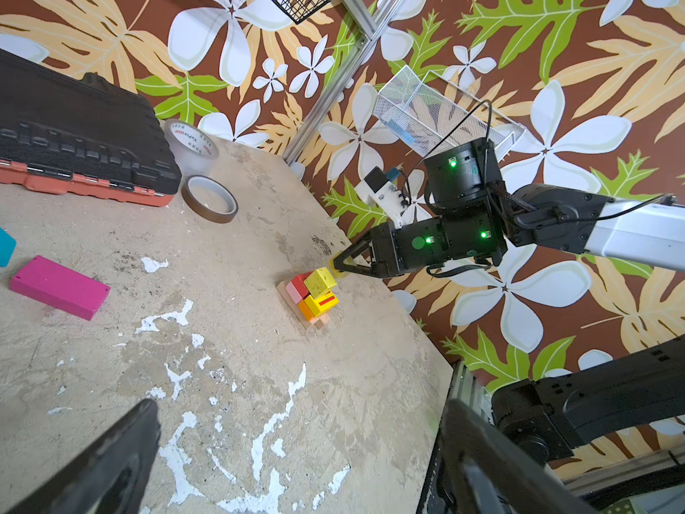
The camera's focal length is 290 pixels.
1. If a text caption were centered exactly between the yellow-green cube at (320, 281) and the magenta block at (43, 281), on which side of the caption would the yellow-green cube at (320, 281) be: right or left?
right
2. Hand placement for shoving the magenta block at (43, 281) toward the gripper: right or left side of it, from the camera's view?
left
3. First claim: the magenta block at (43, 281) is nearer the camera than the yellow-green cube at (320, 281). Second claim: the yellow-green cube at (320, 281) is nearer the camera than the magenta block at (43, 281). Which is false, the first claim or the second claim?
the second claim
